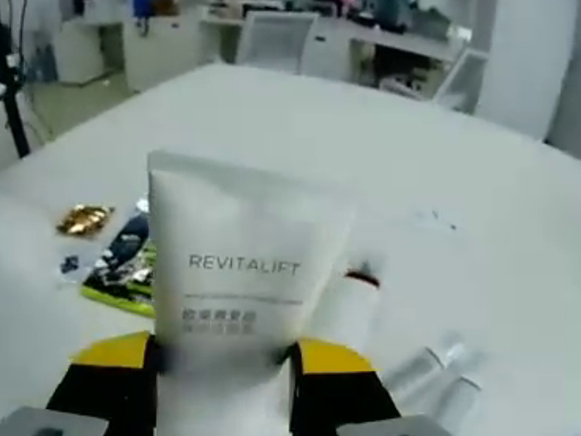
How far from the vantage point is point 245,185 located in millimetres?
89

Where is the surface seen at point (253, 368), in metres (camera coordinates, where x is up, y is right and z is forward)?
(-0.052, -0.011, 0.107)

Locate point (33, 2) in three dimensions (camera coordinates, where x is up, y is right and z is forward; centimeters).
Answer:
(270.7, -312.0, 258.5)

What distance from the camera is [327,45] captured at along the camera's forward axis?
202.6cm

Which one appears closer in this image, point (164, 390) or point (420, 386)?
point (164, 390)

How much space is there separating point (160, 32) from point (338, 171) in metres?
2.516

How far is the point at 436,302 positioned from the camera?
1.101 feet

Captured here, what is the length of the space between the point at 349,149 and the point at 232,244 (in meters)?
0.530

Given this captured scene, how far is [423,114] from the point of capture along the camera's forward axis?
0.814m

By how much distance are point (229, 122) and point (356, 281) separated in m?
0.453

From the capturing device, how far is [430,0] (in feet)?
14.013

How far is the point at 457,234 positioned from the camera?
43.0 cm

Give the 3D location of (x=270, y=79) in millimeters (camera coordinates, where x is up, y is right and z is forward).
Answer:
(395, -47, 901)

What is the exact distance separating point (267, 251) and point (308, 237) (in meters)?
0.013

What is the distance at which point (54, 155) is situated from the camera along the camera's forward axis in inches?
18.82

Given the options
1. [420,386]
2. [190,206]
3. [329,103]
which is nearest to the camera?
[190,206]

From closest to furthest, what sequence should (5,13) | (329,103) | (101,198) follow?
1. (101,198)
2. (329,103)
3. (5,13)

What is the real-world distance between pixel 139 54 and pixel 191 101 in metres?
2.341

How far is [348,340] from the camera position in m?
0.255

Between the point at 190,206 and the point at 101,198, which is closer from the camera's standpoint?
the point at 190,206

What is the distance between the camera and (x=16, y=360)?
0.677 feet

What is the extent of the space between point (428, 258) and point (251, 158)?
1.016ft
